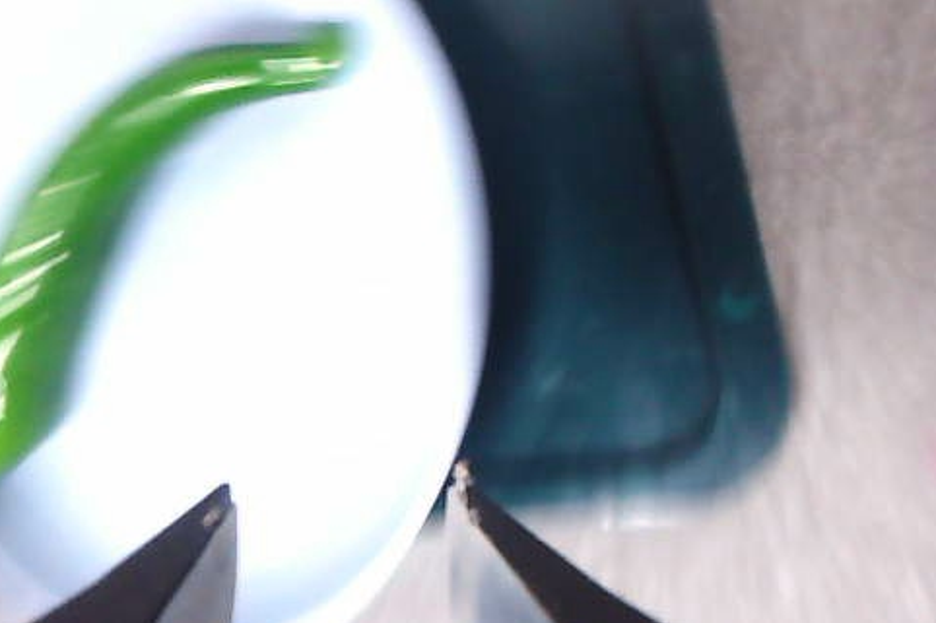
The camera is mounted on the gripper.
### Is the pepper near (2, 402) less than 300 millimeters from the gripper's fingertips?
yes

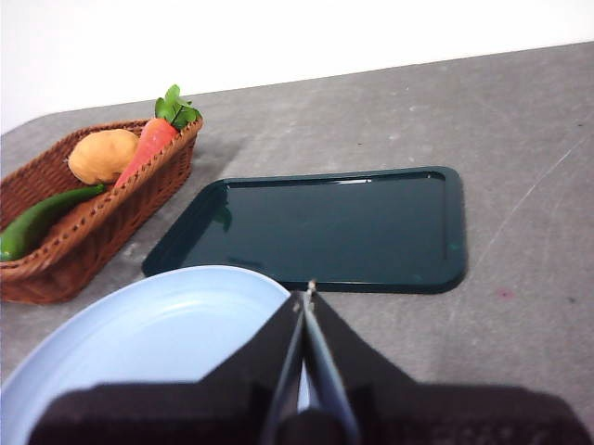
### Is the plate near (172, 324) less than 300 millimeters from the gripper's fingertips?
yes

